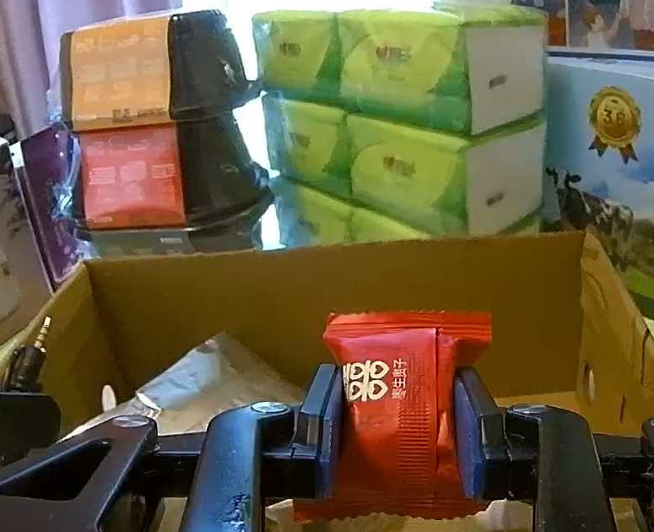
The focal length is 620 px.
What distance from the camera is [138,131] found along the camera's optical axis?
0.52 m

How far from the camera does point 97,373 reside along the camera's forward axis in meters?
0.41

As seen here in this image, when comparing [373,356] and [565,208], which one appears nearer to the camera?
[373,356]

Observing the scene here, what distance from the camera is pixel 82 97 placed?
51.2cm

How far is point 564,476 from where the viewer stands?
7.2 centimetres

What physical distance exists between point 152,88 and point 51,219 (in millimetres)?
199

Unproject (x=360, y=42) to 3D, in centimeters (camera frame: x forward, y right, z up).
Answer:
(44.9, 2.3, 16.6)

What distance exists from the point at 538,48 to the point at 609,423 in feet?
0.87

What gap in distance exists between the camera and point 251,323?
40.8 centimetres

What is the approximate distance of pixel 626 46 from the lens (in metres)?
0.43

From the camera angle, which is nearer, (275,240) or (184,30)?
(184,30)

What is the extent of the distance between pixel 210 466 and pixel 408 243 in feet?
0.99

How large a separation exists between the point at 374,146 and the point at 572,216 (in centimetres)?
17.6

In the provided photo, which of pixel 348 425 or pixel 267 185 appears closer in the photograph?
pixel 348 425

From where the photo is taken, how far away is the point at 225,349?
0.38m

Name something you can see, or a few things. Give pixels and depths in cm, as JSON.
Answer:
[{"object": "red snack packet", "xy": [398, 406], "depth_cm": 11.1}]

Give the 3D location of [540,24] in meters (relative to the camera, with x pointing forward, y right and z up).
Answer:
(0.410, 0.151, 0.172)

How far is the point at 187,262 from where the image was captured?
0.39 m
